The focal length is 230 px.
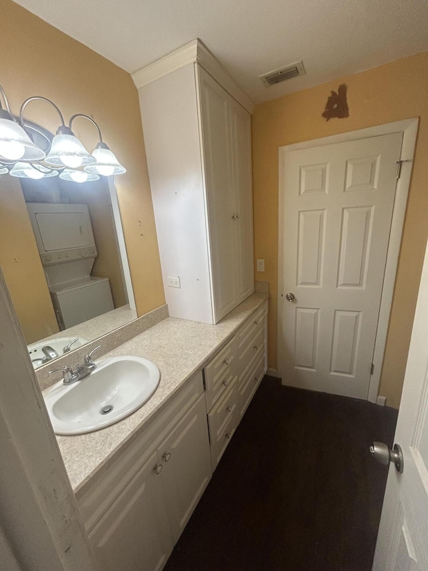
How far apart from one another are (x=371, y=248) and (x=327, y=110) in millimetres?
1013

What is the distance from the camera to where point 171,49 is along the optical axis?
117 centimetres

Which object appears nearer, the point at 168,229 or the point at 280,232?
the point at 168,229

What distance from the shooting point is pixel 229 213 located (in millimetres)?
1586

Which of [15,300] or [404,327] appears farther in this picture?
[404,327]

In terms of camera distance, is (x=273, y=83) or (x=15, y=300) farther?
(x=273, y=83)

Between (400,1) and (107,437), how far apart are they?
211 centimetres

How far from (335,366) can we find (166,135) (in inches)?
85.6

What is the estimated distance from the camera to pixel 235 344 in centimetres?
151

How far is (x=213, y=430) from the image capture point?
1312 millimetres

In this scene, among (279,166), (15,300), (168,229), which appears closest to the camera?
(15,300)

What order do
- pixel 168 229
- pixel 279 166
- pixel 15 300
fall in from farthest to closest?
pixel 279 166, pixel 168 229, pixel 15 300

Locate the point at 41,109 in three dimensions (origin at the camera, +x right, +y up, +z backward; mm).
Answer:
(-751, 767, -983)

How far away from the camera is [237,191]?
1667mm

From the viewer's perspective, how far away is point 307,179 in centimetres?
170

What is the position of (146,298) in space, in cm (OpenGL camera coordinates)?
(-46, -9, -153)

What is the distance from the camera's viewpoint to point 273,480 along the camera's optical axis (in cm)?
136

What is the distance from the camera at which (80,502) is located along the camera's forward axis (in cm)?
63

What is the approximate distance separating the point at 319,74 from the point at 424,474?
202cm

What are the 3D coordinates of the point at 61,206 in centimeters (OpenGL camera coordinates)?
(-74, 38, -110)

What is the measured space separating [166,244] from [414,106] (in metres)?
1.76

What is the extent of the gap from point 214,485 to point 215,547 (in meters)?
0.26

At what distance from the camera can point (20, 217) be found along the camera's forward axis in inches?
37.1
